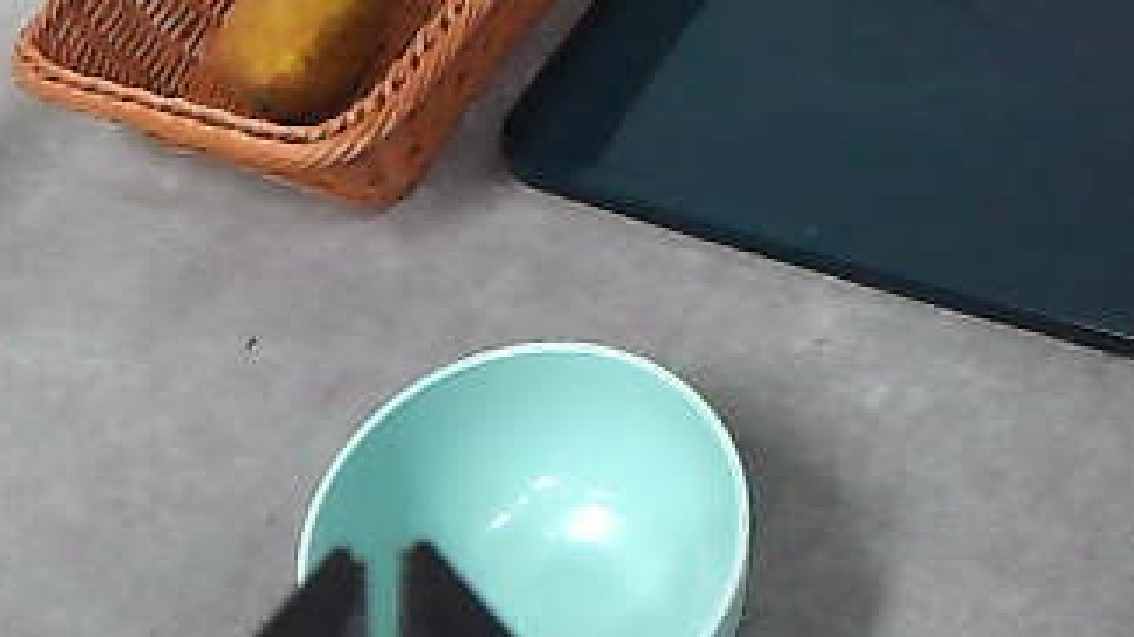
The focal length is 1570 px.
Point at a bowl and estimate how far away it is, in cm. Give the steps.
Location: (568, 470)
Endpoints: (304, 523), (747, 556)
Apparent span = √((747 - 304)² + (556 - 523)²) = 444 px
Actual span ≈ 12.1 cm
Depth = focal length × actual span / apparent span = 1570 × 12.1 / 444 = 42.8 cm
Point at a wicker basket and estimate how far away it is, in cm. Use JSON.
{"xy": [117, 40], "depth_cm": 65.4}
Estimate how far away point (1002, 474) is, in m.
0.43
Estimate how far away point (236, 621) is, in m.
0.49
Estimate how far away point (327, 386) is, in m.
0.54
